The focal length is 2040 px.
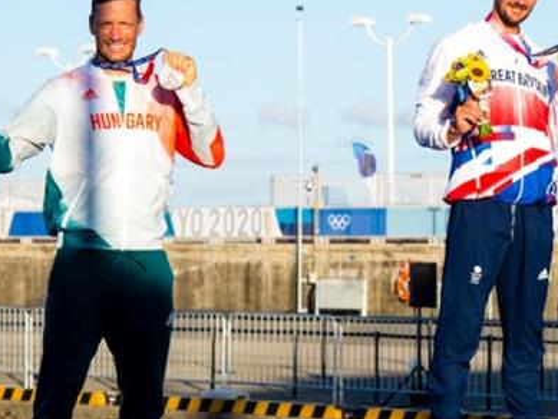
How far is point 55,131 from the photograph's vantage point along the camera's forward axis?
749 cm

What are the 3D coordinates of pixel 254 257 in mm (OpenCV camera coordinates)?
(-633, 1248, 52950)

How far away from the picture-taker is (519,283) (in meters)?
8.81

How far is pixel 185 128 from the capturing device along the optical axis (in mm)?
7600

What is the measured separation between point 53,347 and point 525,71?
2561mm

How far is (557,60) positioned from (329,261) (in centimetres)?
4299

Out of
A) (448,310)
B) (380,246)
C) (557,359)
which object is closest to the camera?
(448,310)

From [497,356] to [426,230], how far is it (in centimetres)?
2841

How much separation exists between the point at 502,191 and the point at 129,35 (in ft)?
6.36

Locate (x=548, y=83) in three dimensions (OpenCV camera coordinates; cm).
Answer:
(118, -55, 887)

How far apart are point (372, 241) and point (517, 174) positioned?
43935 millimetres

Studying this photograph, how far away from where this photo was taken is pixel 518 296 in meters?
8.81

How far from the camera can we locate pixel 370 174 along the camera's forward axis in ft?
211

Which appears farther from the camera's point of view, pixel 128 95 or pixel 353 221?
pixel 353 221

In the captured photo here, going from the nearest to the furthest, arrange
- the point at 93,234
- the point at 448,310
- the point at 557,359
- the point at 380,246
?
the point at 93,234
the point at 448,310
the point at 557,359
the point at 380,246

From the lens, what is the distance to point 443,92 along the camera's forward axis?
862cm

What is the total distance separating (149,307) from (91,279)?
0.24 meters

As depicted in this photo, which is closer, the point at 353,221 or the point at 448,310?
the point at 448,310

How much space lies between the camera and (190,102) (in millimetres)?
7476

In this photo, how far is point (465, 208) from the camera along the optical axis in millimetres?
8685

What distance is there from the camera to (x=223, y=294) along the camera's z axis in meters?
53.0

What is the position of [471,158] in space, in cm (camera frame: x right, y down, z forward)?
(82, -22, 863)
